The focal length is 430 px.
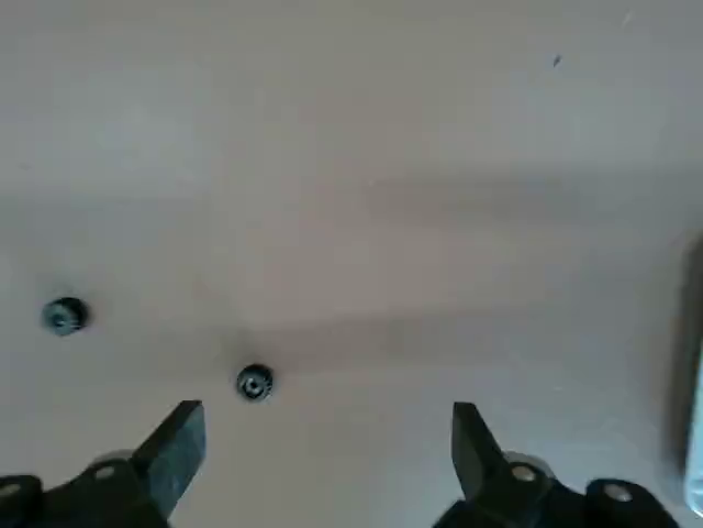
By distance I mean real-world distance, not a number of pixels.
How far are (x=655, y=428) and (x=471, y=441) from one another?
0.787 ft

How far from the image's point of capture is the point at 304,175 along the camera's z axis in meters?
0.241

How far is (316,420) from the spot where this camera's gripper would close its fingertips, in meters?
0.130

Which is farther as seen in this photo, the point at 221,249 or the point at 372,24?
the point at 221,249

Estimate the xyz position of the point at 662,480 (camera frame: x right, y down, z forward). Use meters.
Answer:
(0.209, 0.142, 0.286)

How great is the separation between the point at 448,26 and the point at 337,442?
256 mm

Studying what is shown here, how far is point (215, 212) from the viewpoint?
24.5 cm

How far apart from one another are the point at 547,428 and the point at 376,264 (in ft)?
0.519

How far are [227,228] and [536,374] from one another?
0.690 ft

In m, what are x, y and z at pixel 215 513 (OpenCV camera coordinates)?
(-0.096, 0.169, 0.293)

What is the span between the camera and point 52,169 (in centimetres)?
24.0

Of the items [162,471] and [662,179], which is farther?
[662,179]

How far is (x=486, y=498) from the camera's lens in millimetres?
85

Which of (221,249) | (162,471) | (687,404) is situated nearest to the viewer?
(162,471)

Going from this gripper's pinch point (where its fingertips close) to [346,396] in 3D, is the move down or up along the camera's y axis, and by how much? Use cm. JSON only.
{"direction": "down", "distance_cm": 3.0}

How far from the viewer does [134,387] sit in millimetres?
271

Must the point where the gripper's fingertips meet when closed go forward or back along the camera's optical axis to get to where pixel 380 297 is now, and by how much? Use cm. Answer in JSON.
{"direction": "forward", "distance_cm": 10.1}

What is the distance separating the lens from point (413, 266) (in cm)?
25.3

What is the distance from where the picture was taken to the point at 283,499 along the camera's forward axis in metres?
0.291

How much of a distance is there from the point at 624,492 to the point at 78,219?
0.916 ft

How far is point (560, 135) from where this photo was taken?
0.235 meters

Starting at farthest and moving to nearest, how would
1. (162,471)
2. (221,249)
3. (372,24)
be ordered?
(221,249), (372,24), (162,471)

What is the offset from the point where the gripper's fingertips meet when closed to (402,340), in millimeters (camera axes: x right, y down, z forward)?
(39, -7, 107)

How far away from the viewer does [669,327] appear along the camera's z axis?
10.27 inches

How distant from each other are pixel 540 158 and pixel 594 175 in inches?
1.30

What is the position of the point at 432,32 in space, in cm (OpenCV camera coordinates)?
(4.2, -12.5, 22.3)

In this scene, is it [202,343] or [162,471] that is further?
[202,343]
